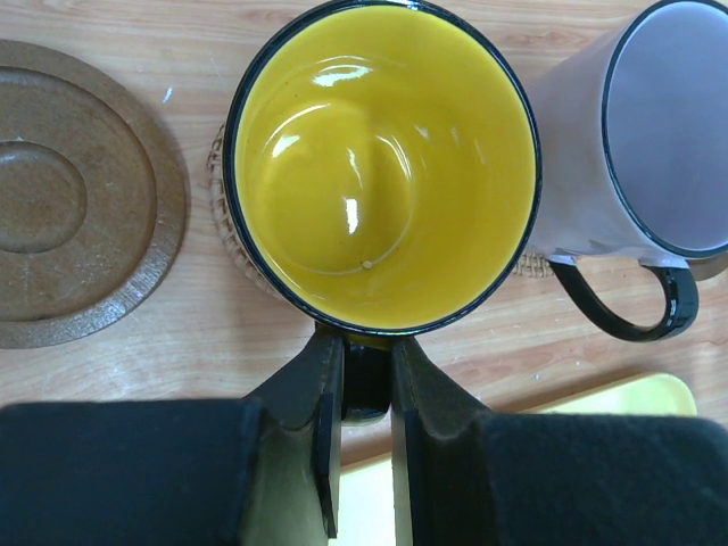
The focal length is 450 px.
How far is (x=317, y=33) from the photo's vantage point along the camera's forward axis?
0.351 feet

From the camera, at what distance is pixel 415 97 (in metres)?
0.140

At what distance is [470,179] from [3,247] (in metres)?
0.168

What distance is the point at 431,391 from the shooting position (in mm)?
88

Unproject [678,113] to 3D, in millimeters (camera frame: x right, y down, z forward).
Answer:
(131, -70, 186)

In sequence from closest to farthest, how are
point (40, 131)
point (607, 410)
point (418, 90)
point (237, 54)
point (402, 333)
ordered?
point (402, 333) → point (418, 90) → point (40, 131) → point (237, 54) → point (607, 410)

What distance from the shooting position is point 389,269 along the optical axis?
0.528 feet

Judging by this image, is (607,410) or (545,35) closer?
(545,35)

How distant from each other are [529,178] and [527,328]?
0.446ft

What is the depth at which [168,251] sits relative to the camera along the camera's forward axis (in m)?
0.175

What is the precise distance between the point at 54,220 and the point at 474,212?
154mm

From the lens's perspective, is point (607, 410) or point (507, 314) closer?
point (507, 314)

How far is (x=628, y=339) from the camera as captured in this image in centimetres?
18.0

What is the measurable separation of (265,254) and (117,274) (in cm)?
9.9

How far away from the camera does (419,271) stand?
0.496 ft

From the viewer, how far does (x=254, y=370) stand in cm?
19.8

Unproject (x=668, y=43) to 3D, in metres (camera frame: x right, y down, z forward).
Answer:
(0.111, -0.088, 0.164)
